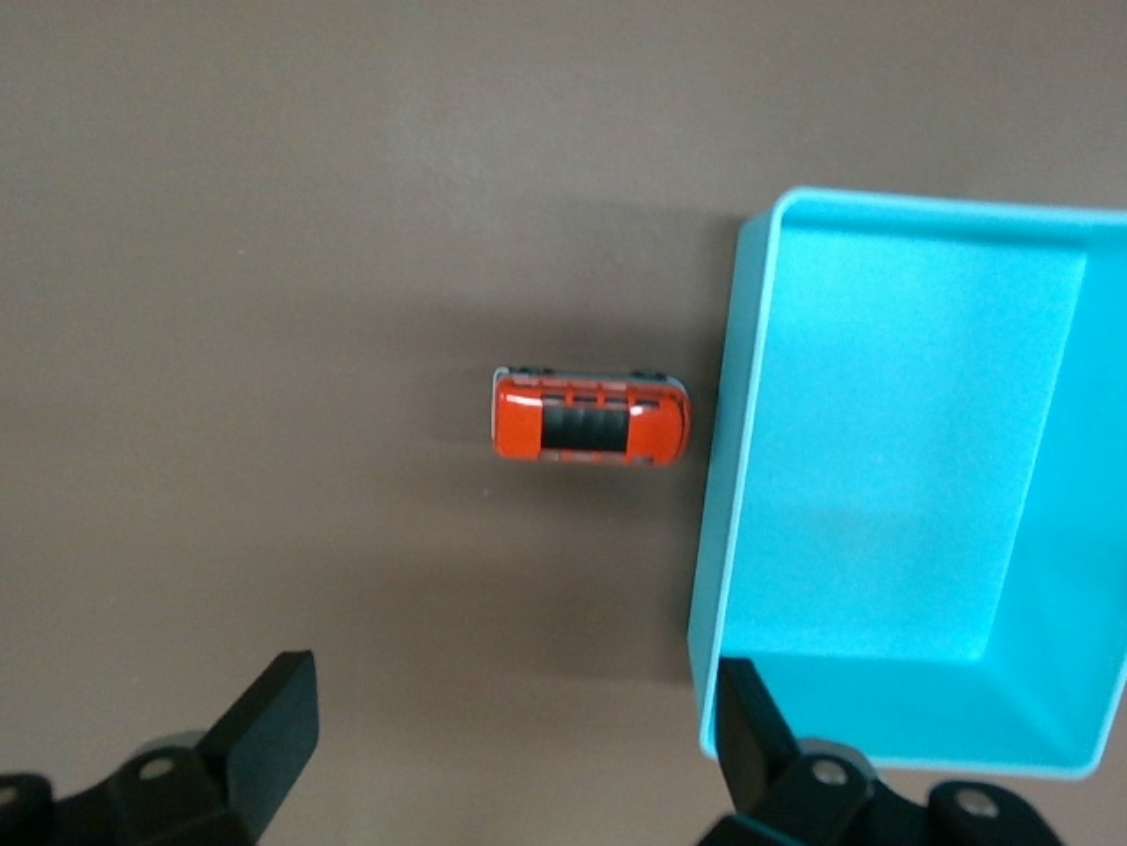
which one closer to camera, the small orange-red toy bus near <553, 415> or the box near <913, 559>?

It looks like the small orange-red toy bus is nearer.

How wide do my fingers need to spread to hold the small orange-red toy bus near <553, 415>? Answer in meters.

roughly 0.050 meters

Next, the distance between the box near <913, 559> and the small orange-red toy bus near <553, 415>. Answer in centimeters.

About 28.2 centimeters apart.

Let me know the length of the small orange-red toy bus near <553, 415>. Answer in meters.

About 0.113 meters.

